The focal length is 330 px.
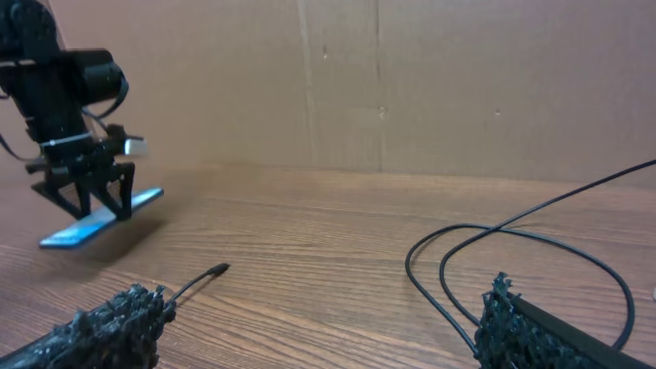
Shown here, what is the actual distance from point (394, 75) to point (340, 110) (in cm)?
11.9

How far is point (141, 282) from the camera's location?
41.7 cm

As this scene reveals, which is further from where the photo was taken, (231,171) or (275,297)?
(231,171)

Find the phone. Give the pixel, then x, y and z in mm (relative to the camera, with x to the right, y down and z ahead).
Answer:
[97,224], at (-305, 56, 443)

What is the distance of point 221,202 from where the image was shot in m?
0.605

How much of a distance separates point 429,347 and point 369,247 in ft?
0.522

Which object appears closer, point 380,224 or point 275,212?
point 380,224

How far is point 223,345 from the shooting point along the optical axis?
0.318 meters

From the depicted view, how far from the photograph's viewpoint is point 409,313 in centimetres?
33.1

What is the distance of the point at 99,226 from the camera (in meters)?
0.438

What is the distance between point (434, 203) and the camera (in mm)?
522

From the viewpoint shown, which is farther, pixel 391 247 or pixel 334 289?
pixel 391 247

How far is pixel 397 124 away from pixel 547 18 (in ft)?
0.869

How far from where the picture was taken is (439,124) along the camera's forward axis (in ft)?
1.912

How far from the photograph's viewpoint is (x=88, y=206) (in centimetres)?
47.6

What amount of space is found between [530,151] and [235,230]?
494mm

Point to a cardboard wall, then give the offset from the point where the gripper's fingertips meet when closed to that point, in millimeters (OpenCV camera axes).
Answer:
(410, 82), offset (148, -208, 479)

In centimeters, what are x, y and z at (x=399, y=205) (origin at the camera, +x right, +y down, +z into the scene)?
(11.8, 3.6, 53.0)

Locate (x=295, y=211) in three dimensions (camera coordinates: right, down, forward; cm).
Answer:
(-4.8, 4.7, 54.7)
